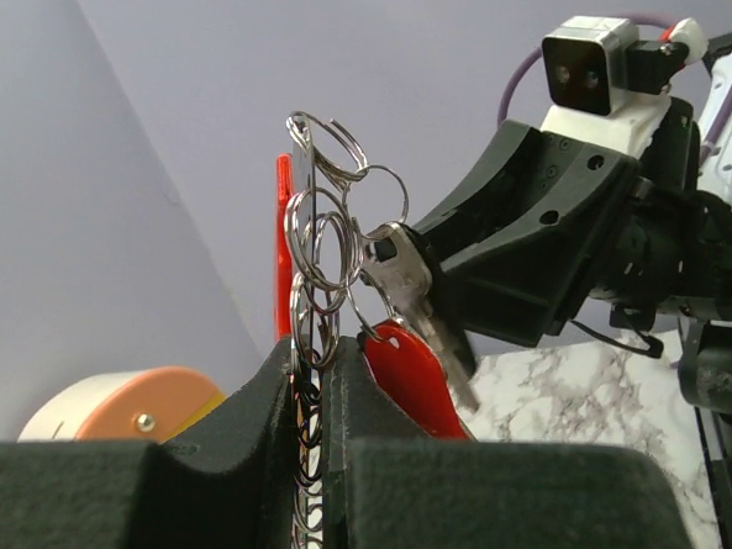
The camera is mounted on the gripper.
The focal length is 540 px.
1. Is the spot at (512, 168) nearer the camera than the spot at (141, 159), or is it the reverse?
the spot at (512, 168)
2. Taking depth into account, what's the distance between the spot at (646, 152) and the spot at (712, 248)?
2.9 inches
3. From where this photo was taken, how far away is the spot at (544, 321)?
10.5 inches
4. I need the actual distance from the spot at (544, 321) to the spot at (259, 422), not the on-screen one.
8.2 inches
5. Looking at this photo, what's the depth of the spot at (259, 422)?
3.3 inches
